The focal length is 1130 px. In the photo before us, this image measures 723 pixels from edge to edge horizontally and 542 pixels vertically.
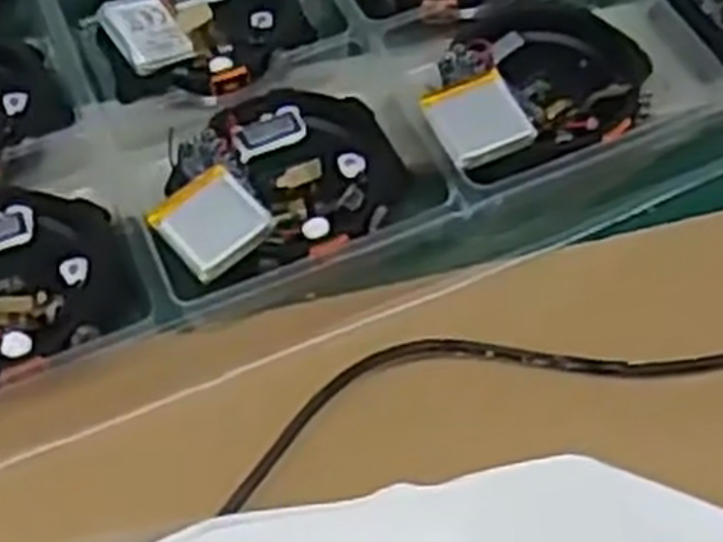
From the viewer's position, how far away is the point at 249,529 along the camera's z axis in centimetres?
22.2

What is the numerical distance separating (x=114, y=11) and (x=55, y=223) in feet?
0.188

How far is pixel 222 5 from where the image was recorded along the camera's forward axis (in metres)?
0.309

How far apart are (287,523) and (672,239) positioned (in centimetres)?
11.7

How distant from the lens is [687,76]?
0.288 meters

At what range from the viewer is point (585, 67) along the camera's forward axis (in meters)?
0.291

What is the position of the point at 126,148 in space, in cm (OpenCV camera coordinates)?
(-6.0, -3.1, 28.7)

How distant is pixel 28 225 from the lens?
268 millimetres

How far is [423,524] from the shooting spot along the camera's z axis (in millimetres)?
222

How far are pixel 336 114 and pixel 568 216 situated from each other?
6.3cm

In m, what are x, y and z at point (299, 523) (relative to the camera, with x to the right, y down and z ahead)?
(-0.012, 0.049, 0.223)

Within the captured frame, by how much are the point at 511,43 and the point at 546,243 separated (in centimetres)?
5.9

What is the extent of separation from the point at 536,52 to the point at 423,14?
3.2 cm

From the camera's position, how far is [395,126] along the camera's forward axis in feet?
0.917

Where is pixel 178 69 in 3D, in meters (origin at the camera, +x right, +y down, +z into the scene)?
(-0.047, -0.052, 0.290)

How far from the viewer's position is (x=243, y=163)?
27.6cm

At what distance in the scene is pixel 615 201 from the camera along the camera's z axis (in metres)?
0.272
